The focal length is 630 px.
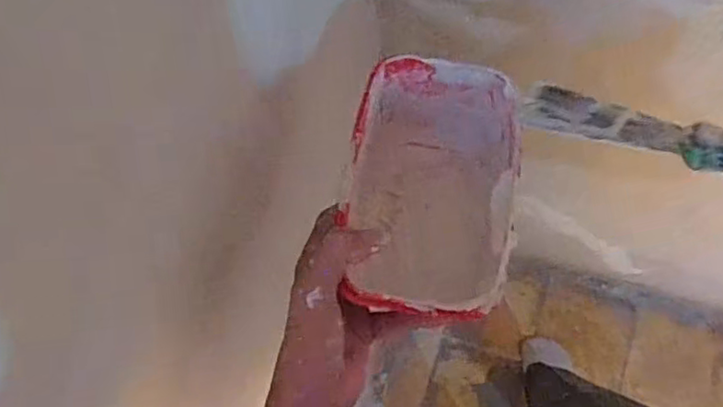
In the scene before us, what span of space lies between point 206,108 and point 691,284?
1.374 meters

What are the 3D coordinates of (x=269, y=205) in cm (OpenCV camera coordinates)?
(-6.5, 0.1, 46.8)

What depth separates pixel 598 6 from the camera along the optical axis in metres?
0.470

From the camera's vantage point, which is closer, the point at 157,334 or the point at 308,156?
the point at 157,334

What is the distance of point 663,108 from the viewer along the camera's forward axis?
1.816 feet

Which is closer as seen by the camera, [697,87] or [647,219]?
[697,87]

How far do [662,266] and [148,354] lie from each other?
1.353 m

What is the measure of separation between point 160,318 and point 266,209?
0.119 metres

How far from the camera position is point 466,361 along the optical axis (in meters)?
1.421

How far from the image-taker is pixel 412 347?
1448 millimetres

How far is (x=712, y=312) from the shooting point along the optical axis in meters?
1.396

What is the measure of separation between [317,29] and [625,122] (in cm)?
23.4

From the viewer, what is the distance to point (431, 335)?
4.731 feet

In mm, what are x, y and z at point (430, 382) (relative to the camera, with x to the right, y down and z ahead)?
(160, 401, 1422)

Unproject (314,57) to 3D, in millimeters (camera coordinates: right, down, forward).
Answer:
(-33, -108, 475)

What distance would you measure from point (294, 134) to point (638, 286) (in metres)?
1.190

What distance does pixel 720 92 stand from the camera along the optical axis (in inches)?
19.80

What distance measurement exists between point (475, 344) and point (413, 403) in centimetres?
18.8

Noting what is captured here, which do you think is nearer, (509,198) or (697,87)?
(509,198)

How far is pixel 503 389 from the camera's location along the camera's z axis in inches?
54.59

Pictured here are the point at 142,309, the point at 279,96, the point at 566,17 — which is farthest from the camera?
the point at 566,17

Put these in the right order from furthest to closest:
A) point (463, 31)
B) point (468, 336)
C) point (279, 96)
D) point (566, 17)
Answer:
1. point (468, 336)
2. point (463, 31)
3. point (566, 17)
4. point (279, 96)

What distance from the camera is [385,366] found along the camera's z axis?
1.435m
